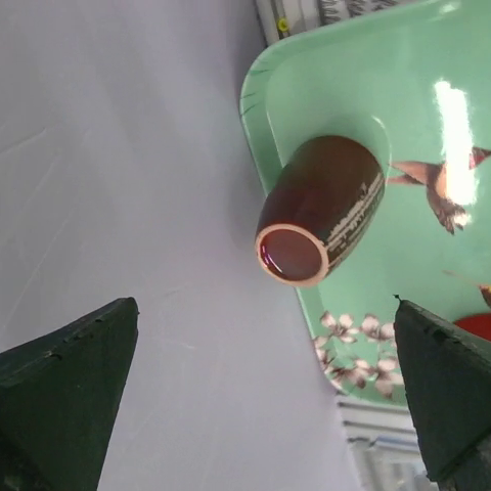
> Which side of the image centre is crowded by the mug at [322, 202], right or left?
right
> Which way should the camera turn, left or right, for the mug to still be visible after whatever is at the centre of the current view has left the frame?
right
